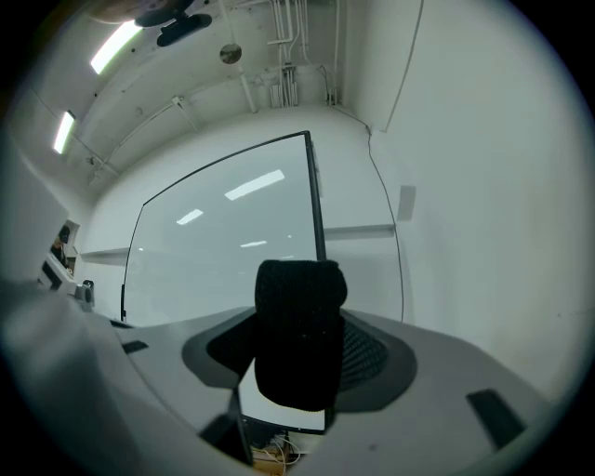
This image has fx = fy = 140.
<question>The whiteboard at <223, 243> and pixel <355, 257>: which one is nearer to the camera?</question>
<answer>The whiteboard at <223, 243>.</answer>
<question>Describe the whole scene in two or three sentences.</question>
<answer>A wide fisheye view looks up into a room with white walls, exposed pipes and bright rectangular ceiling lights. A large, glossy white panel with a dark frame stands in the middle and reflects the lights. Grey and black gripper parts fill the lower part of the view, with some tangled cables visible at the bottom.</answer>
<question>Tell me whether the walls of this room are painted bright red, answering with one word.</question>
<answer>No</answer>
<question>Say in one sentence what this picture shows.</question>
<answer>A fisheye view of a white-walled room shows a large dark-framed, glossy white panel behind a gripper with a black part in the middle.</answer>
